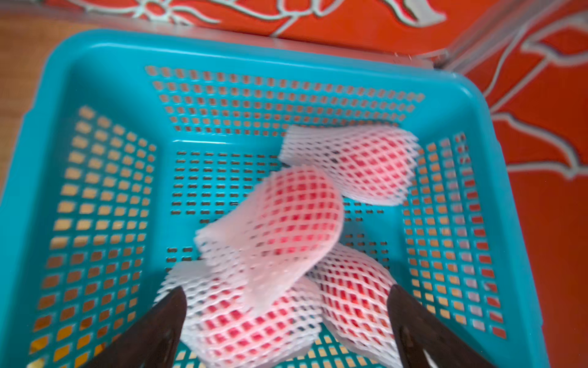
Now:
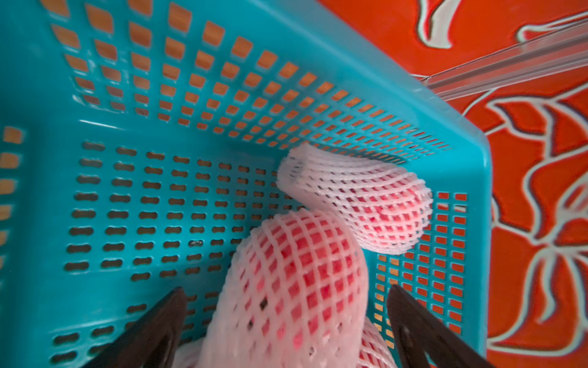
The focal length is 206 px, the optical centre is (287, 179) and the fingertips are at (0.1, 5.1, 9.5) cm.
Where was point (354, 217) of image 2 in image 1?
[336, 168]
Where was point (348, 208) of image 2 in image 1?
[328, 161]
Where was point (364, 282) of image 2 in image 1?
[337, 209]
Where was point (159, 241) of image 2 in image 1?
[213, 201]
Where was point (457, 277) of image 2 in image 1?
[476, 217]
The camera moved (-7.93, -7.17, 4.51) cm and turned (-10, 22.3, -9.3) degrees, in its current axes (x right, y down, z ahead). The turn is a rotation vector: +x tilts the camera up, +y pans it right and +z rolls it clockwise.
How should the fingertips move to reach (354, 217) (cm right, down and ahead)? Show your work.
Match in image 1: (336, 168)
Lens distortion: small
With the camera's turn undone = (336, 168) rotated by (10, -22.3, 9.3) degrees = (259, 133)
Parallax in x = 259 - 354 = -95 px
Pixels from centre = 259 - 287 = -28 px
Depth = (focal length * move right - pixels from centre * move ahead) / parallax = (206 * (-7.93) - (-28) * 4.51) / (-95) = (-1633.58 - (-126.28)) / (-95) = -1507.3 / (-95) = 15.9 cm
Right of the camera ≈ 5.2 cm
Down from the camera ≈ 2.7 cm
Offset = (right, down, depth) - fingertips = (5.2, 2.7, 15.9) - (0.1, 5.1, 9.5) = (5.1, -2.4, 6.4) cm
Between the fingers? no
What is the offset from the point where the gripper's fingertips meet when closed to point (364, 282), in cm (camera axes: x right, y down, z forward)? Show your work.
Match in image 1: (337, 209)
Lens distortion: small
With the camera's turn undone = (337, 209) rotated by (10, -22.3, 9.3) degrees = (253, 173)
Parallax in x = 253 - 364 = -111 px
Pixels from centre = 253 - 287 = -34 px
Depth = (focal length * move right - pixels from centre * move ahead) / parallax = (206 * (-7.93) - (-34) * 4.51) / (-111) = (-1633.58 - (-153.34)) / (-111) = -1480.24 / (-111) = 13.3 cm
Right of the camera ≈ 5.0 cm
Down from the camera ≈ 6.2 cm
Offset = (right, down, depth) - fingertips = (5.0, 6.2, 13.3) - (0.1, 5.1, 9.5) = (4.9, 1.1, 3.8) cm
Between the fingers? no
